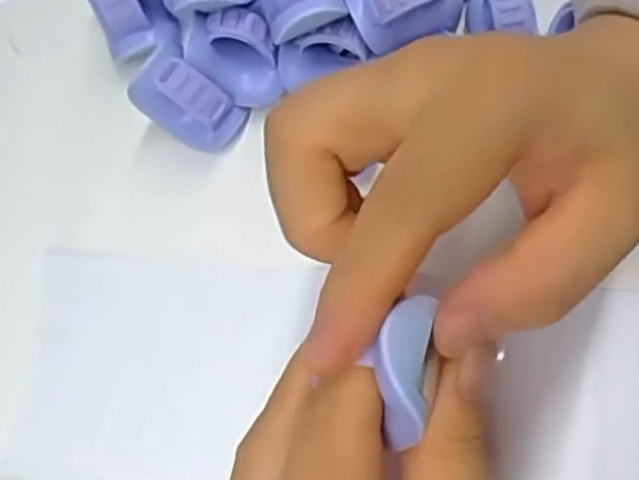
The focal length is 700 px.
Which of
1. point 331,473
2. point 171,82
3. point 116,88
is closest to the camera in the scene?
point 331,473

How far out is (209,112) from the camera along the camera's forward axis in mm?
288

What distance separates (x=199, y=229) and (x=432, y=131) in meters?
0.17

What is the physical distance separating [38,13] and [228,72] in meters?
0.10

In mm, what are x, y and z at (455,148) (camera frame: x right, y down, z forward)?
(31, -20, 154)

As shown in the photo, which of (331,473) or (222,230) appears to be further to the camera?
(222,230)

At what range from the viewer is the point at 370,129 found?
0.16m

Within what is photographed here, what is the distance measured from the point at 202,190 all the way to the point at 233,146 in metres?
0.02

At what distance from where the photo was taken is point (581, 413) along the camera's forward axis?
246 mm

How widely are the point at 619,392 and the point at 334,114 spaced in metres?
0.16

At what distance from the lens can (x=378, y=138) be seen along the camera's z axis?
0.16m

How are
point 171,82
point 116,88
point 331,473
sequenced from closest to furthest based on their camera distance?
1. point 331,473
2. point 171,82
3. point 116,88

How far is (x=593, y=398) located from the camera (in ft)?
0.81

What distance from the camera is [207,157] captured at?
0.31 meters

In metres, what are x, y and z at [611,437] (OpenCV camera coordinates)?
(0.109, 0.074, 0.242)

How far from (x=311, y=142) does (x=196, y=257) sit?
0.518ft

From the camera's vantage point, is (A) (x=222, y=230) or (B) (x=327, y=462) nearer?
(B) (x=327, y=462)

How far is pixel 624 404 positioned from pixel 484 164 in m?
0.14

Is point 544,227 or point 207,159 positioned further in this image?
point 207,159

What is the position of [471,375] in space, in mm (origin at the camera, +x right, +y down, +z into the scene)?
(38, 34, 168)

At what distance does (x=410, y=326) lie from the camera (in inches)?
6.24

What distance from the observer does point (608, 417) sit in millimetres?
245

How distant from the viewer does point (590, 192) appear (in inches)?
6.40
